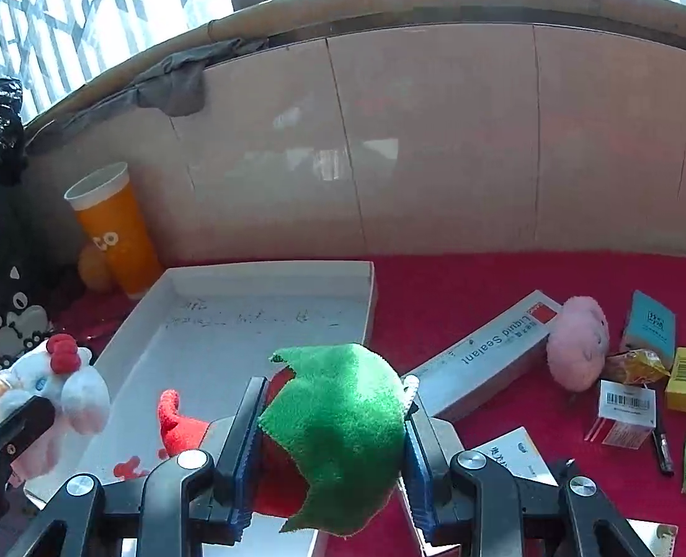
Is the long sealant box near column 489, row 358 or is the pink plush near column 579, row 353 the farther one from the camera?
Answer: long sealant box
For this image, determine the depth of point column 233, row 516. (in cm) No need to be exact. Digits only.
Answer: 6
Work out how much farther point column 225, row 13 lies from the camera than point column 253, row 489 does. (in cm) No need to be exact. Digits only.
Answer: 36
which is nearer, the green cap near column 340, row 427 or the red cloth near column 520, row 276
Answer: green cap
